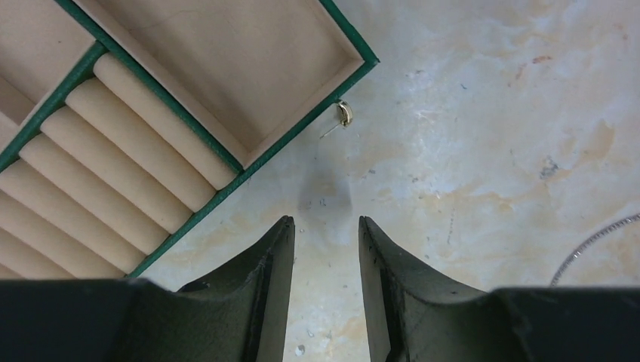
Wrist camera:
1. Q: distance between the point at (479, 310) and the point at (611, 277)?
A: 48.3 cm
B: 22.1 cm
B: 22.1 cm
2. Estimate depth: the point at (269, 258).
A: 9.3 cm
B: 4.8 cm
A: 9.3 cm
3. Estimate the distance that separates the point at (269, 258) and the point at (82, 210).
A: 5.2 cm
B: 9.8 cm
B: 9.8 cm
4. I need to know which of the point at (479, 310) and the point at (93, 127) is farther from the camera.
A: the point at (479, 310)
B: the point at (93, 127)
B: the point at (93, 127)
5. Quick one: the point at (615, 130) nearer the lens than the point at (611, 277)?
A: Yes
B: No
A: Yes
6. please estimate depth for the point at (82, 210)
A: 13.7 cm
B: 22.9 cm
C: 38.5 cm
A: 13.7 cm
